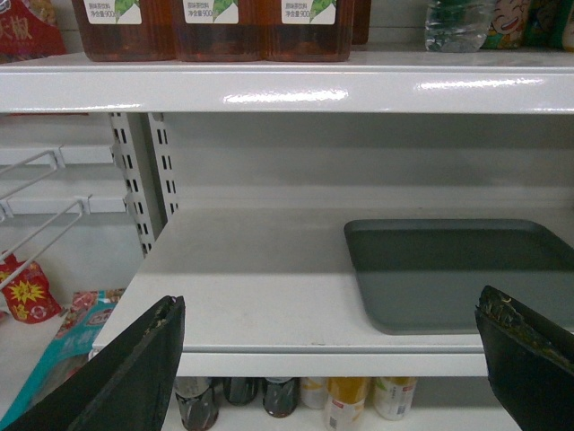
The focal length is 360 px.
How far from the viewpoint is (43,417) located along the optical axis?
0.061 metres

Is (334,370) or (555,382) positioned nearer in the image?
(555,382)

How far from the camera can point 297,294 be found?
1.590 ft

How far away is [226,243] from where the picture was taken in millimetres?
599

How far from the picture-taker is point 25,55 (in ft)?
1.598

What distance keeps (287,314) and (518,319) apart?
15.10 inches

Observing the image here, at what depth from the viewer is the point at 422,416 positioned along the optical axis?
63.0cm

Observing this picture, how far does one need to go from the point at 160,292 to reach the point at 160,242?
0.423ft

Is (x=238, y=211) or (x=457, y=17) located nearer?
(x=457, y=17)

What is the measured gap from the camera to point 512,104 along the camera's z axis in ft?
0.799

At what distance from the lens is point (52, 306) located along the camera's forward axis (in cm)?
76.6

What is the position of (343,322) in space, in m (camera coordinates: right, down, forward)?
(0.057, 0.119, 0.440)

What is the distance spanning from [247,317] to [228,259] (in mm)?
134

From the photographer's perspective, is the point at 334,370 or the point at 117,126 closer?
the point at 334,370

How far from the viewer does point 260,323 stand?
17.31 inches

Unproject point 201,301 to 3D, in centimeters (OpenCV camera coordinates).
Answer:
(-12.4, 10.1, 47.7)

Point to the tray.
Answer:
(466, 275)

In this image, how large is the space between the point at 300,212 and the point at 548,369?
61.3 cm
